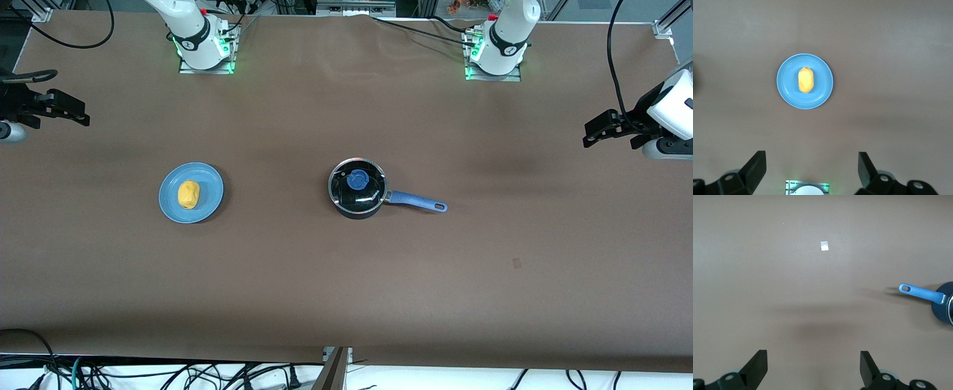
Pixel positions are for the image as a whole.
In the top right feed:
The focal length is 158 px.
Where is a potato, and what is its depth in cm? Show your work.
Location: (806, 79)
Edge pixels: (806, 67), (806, 92)
Size in the image = 92 − 67 = 25 px
Physical size ≈ 8.5 cm
Distance from the camera = focal length × physical size ÷ size in the image = 158 × 8.5 ÷ 25 = 53.7 cm
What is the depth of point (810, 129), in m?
0.625
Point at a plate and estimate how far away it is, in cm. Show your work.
Location: (821, 87)
Edge pixels: (776, 81), (833, 81)
Size in the image = 833 − 776 = 57 px
Physical size ≈ 19.9 cm
Distance from the camera = focal length × physical size ÷ size in the image = 158 × 19.9 ÷ 57 = 55.2 cm
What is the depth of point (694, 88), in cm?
58.5
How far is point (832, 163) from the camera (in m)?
0.668
